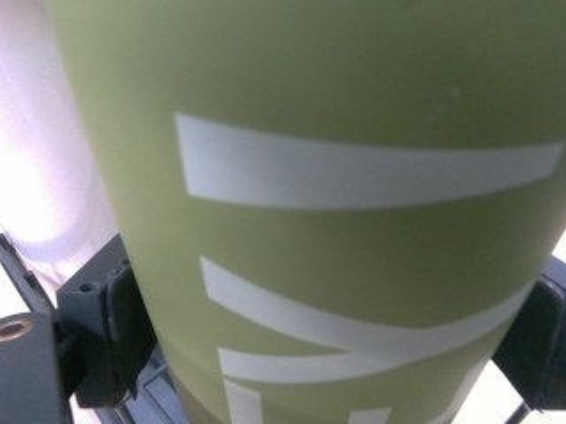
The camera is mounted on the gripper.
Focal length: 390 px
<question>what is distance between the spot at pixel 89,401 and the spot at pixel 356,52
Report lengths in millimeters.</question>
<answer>Around 76 millimeters, point to point.</answer>
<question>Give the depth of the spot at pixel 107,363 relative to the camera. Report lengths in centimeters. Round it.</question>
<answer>Depth: 7 centimeters.</answer>
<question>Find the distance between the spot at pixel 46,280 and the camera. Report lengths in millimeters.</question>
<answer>Estimated at 122 millimeters.</answer>
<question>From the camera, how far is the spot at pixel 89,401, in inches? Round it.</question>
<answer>It's 3 inches away.</answer>
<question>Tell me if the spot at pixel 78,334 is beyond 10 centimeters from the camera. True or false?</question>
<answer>False</answer>
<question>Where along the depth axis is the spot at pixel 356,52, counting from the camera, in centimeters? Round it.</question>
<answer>Maybe 3 centimeters.</answer>
